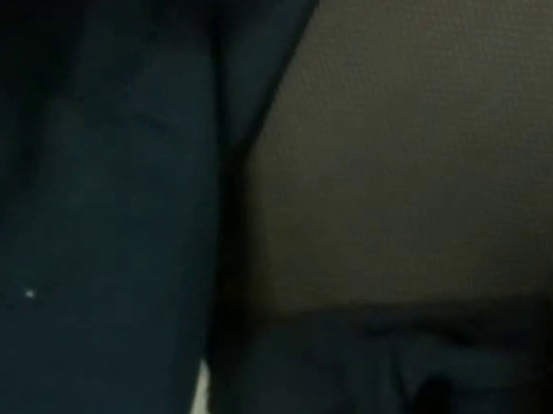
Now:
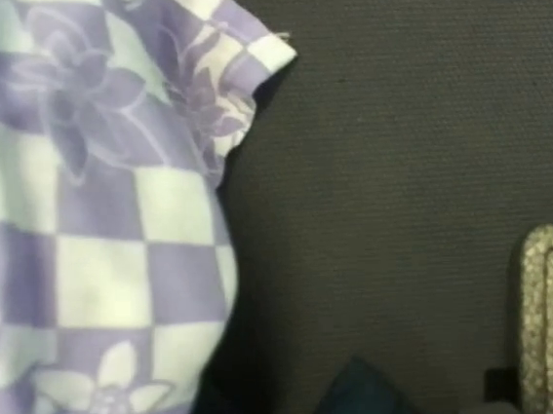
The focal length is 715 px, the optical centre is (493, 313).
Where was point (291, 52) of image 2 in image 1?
out of view
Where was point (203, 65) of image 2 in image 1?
out of view
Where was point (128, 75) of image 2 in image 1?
out of view
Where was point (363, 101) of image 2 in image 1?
out of view
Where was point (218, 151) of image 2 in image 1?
out of view
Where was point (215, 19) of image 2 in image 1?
out of view
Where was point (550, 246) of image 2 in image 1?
moved
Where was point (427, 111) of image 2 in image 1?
out of view
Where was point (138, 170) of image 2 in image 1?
out of view
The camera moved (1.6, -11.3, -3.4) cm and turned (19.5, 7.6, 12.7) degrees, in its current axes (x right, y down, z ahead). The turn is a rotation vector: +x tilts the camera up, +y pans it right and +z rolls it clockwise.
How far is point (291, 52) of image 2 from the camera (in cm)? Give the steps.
Same point in image 1: out of view, so can't triangulate
Depth by eye ≈ 19.4 cm
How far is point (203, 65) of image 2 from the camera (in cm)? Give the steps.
Same point in image 1: out of view, so can't triangulate
Depth by eye ≈ 19.0 cm
